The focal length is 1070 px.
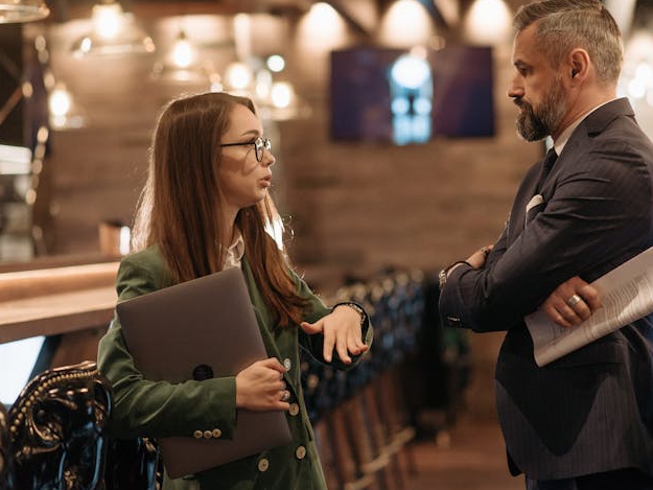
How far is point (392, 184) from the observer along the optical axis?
844 cm

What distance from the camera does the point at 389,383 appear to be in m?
6.63

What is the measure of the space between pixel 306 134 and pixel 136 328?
681 centimetres

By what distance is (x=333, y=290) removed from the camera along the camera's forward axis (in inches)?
292

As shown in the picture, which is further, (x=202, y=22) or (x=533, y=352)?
(x=202, y=22)

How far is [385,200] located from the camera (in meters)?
8.46

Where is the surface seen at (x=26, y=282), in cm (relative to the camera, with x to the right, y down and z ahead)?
(-118, 15, 424)

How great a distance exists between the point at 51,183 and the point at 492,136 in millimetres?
3318

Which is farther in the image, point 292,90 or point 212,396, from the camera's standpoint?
point 292,90

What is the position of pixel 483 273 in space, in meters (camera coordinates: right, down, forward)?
(0.30, 0.05, 2.07)

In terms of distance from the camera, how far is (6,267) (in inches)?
164

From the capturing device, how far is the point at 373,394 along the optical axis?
19.8ft

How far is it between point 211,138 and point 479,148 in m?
6.52

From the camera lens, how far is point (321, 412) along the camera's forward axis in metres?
3.99

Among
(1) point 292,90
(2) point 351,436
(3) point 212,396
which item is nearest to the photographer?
(3) point 212,396

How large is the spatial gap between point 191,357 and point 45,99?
5.52 m

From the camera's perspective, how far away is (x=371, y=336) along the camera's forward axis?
200cm

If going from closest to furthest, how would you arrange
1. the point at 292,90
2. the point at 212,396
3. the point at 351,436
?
the point at 212,396, the point at 351,436, the point at 292,90

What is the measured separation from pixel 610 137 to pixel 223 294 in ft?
2.53

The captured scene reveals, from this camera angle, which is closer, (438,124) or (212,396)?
(212,396)

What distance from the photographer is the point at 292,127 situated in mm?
8504

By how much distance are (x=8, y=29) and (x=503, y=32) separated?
3.77 meters

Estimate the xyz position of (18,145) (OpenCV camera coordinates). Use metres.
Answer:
(-1.92, -0.62, 6.68)
